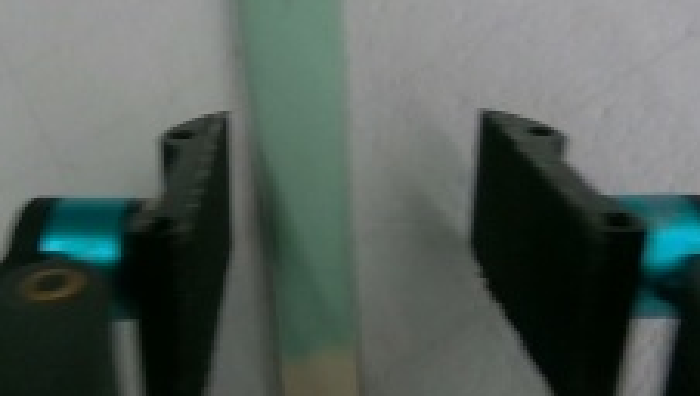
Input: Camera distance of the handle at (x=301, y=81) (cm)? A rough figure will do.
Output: 12 centimeters or so.
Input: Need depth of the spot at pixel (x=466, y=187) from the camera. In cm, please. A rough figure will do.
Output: Estimated at 12 centimeters.
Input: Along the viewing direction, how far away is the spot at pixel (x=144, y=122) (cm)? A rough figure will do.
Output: Depth: 12 centimeters.
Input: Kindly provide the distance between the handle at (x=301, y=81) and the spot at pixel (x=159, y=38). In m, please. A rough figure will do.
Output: Straight line: 0.03 meters.
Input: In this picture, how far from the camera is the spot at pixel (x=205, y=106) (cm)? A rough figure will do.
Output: Looks like 12 centimeters.
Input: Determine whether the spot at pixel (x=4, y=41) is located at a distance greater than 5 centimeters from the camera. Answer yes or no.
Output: yes
